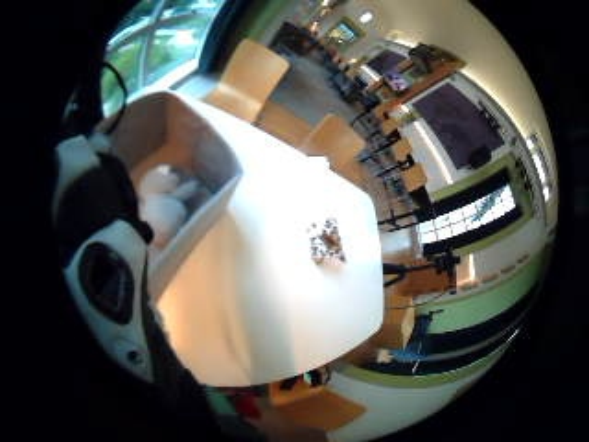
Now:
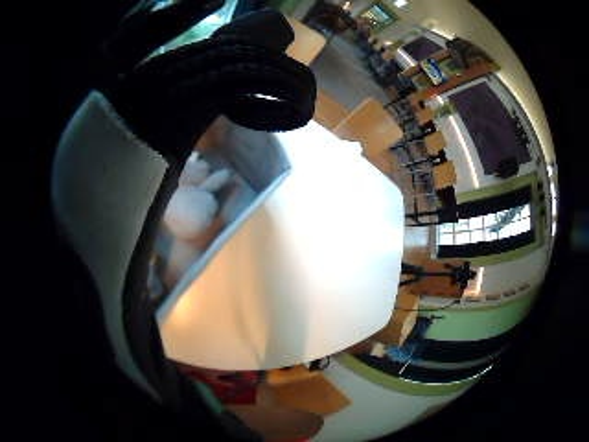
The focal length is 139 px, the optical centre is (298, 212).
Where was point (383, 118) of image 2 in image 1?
[345, 131]
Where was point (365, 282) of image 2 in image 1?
[346, 286]
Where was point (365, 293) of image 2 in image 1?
[348, 297]
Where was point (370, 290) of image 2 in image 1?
[353, 293]
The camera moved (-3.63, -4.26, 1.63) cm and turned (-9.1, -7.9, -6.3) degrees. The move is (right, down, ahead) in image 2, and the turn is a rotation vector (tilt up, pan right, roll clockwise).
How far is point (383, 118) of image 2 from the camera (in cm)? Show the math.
Match in image 1: (345, 131)
Lens distortion: too large to triangulate
Depth ≈ 63.6 cm
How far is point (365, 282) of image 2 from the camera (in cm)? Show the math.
Match in image 1: (346, 286)
Lens distortion: too large to triangulate
Depth ≈ 43.4 cm
